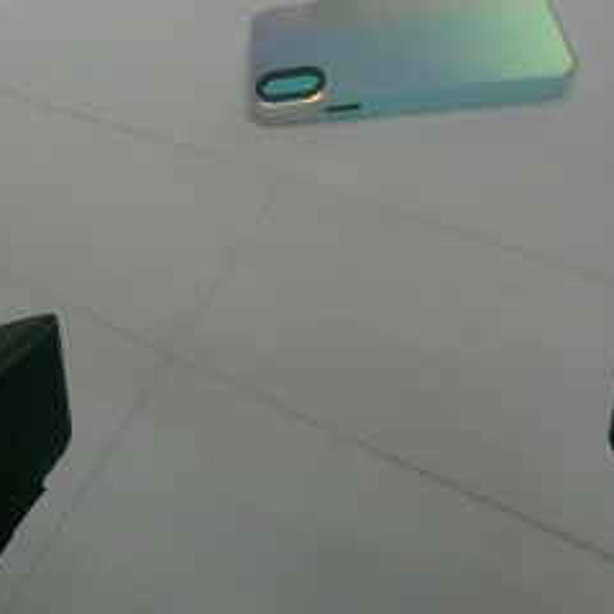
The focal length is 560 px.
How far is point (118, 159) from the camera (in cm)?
26.1
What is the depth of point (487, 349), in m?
0.193
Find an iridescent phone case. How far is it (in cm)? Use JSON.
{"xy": [356, 57], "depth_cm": 26.5}
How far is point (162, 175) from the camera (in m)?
0.253
